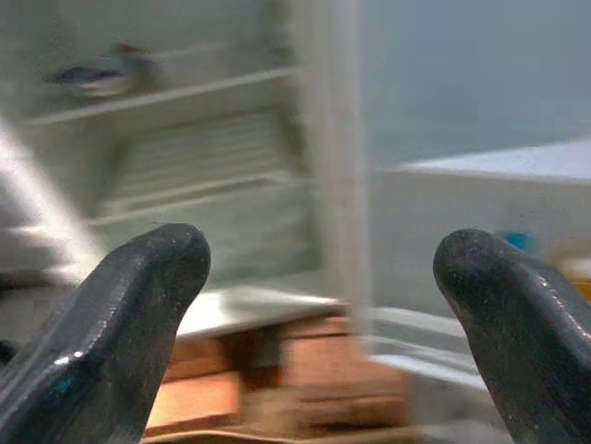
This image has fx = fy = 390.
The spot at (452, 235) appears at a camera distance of 9.8 centimeters.
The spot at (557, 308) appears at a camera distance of 6.4 centimeters.
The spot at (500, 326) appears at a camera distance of 7.8 centimeters.
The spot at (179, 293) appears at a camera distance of 8.7 centimeters.
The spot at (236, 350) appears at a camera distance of 81.8 centimeters.
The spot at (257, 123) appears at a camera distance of 81.3 centimeters.
